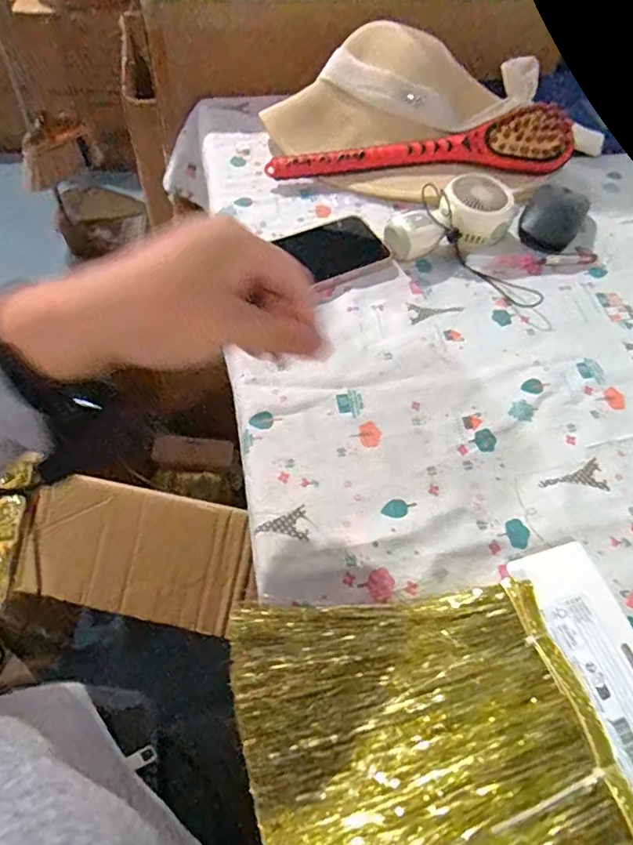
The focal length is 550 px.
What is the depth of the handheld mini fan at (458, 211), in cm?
53.8
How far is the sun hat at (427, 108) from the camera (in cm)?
60.4
